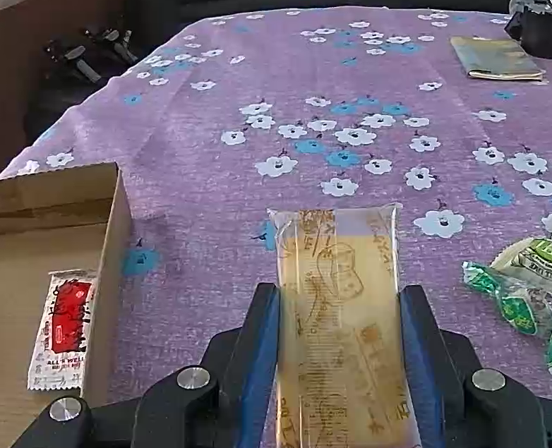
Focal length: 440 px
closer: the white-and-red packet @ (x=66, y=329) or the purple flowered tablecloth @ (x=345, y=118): the white-and-red packet
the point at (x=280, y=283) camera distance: 4.9 in
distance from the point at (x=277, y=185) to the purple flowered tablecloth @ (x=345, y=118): 3.6 in
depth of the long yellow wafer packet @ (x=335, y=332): 4.6 in
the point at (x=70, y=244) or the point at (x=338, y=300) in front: the point at (x=338, y=300)
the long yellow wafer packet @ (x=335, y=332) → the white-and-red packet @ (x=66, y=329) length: 5.3 in
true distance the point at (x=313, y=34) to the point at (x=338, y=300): 18.3 in
